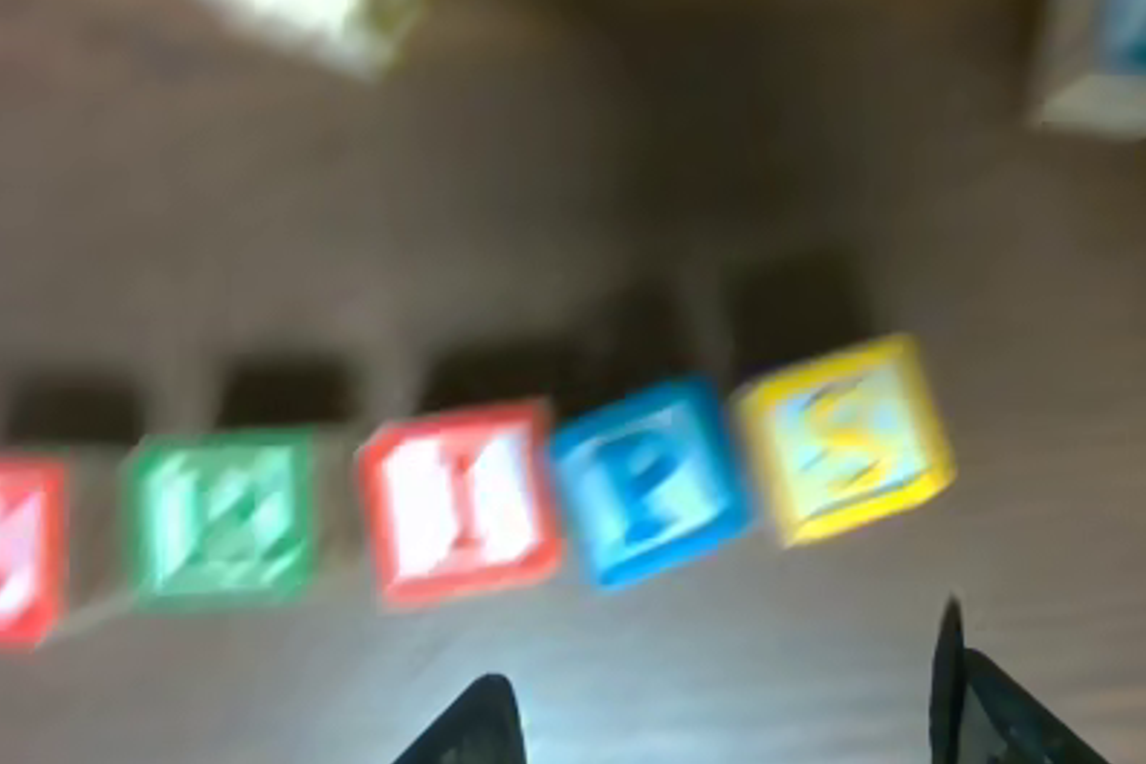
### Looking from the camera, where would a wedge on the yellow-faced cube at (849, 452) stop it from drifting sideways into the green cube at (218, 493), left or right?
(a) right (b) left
b

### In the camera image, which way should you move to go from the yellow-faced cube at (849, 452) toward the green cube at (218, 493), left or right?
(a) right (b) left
b

